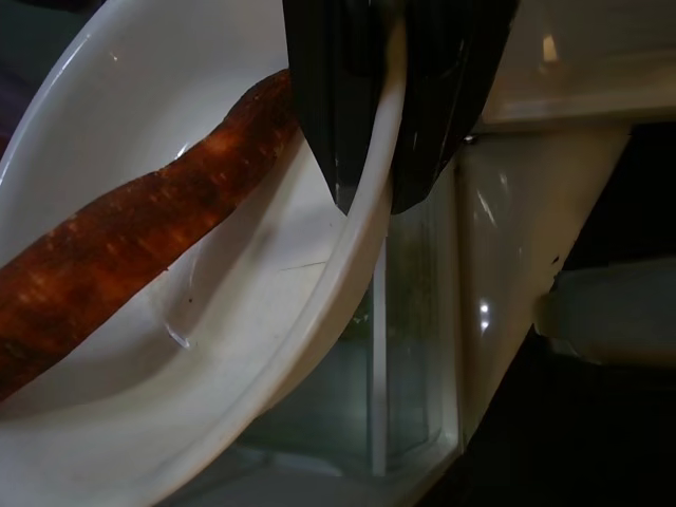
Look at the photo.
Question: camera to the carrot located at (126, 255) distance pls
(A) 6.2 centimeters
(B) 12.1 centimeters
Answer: B

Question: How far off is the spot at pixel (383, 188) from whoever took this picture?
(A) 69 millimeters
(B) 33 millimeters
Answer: A

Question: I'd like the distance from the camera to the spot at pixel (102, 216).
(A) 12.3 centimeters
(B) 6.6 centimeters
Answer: A

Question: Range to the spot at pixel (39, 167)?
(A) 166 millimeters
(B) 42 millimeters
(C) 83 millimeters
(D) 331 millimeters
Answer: A

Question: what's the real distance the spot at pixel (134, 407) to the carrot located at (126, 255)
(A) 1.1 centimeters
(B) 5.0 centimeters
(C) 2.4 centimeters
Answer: B

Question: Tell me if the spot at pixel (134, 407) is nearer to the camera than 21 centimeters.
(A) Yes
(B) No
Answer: A

